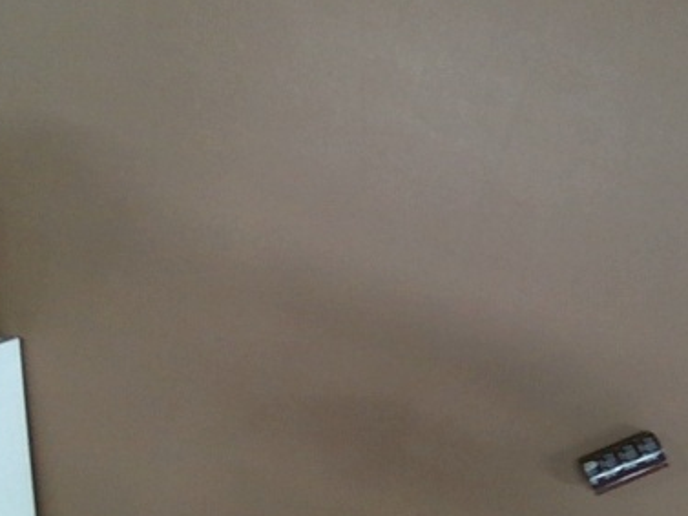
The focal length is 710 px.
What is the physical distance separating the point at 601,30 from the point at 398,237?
0.215 meters

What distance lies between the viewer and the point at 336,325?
22.35 inches

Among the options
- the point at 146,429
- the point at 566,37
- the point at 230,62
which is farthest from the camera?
the point at 146,429

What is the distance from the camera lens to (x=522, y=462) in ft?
1.828

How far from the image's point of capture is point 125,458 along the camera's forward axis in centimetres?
60.4

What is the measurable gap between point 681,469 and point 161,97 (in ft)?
1.668

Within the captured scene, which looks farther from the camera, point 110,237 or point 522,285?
point 110,237

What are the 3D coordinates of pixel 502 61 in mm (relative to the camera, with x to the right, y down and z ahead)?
(119, -147, 532)

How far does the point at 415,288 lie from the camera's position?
55.6cm

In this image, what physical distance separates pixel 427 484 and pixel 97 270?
0.323 meters

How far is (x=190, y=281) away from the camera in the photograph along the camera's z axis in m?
0.581

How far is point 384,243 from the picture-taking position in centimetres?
55.6

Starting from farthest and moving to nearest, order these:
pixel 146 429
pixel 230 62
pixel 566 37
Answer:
pixel 146 429 → pixel 230 62 → pixel 566 37

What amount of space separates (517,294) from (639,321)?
0.097 m

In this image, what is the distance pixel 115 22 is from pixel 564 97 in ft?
1.147

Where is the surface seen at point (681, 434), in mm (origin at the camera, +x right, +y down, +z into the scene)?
(269, 141, 539)

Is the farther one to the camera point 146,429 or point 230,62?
point 146,429

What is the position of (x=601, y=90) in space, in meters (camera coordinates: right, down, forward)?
(0.193, -0.125, 0.524)

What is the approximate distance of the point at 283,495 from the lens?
58.7 cm

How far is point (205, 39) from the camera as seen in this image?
1.839 feet

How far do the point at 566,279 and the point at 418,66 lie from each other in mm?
199

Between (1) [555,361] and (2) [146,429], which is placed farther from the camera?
(2) [146,429]

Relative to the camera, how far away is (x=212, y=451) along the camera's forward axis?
0.592 metres
